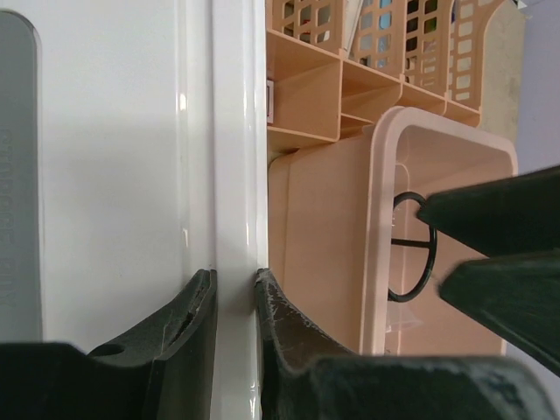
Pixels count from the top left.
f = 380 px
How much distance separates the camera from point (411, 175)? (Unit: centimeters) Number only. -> 33.3
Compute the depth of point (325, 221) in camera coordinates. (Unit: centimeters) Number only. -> 27.3
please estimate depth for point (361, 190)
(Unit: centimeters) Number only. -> 24.4
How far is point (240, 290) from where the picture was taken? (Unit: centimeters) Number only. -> 14.2
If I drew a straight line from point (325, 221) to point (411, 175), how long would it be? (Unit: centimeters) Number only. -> 10.8
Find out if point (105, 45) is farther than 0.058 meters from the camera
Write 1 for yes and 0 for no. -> 1
